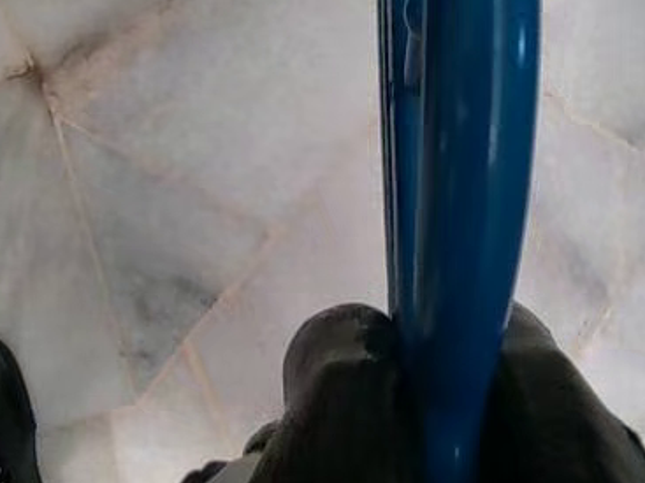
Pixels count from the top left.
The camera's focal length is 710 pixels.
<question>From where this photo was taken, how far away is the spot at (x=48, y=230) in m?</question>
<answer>About 0.652 m</answer>
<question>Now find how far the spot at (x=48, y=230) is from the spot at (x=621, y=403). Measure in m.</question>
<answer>About 0.550 m</answer>
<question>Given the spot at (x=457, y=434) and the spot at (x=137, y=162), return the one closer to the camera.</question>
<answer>The spot at (x=457, y=434)</answer>
